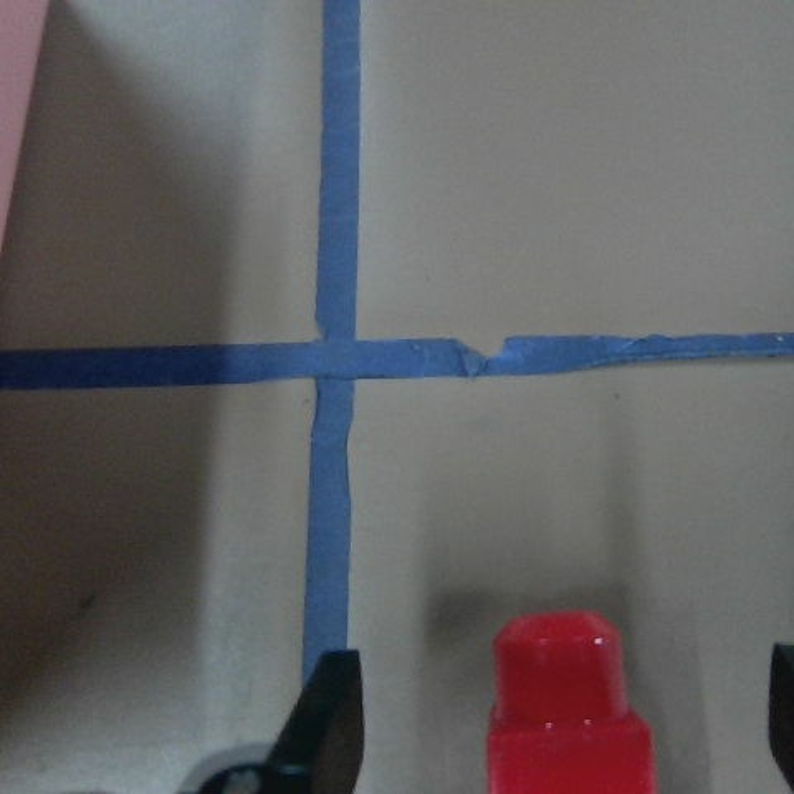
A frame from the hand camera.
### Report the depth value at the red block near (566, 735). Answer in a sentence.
In camera coordinates, the red block near (566, 735) has a depth of 5.8in.

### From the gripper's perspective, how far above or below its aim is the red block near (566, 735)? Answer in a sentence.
According to the wrist camera, the red block near (566, 735) sits relative to the claw's center line at 0.2in down.

